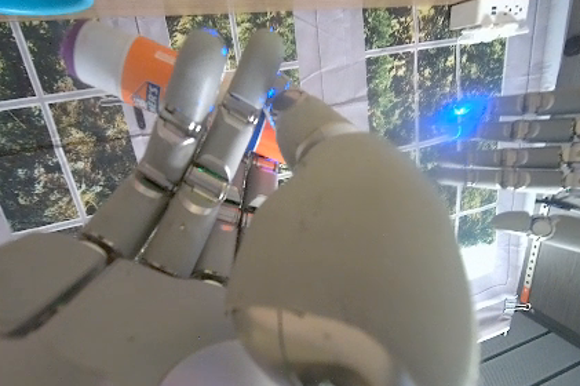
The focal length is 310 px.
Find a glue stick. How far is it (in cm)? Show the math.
Pixel: (124, 64)
Endpoints: (103, 89), (127, 34)
Size in pixels = √((127 − 103)² + (89 − 34)²) = 60 px
True size ≈ 2.2 cm
Distance from the camera = focal length × true size ÷ size in pixels = 310 × 2.2 ÷ 60 = 11.4 cm
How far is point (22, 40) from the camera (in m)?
0.465
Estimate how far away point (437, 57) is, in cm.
68.2
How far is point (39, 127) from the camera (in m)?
0.503
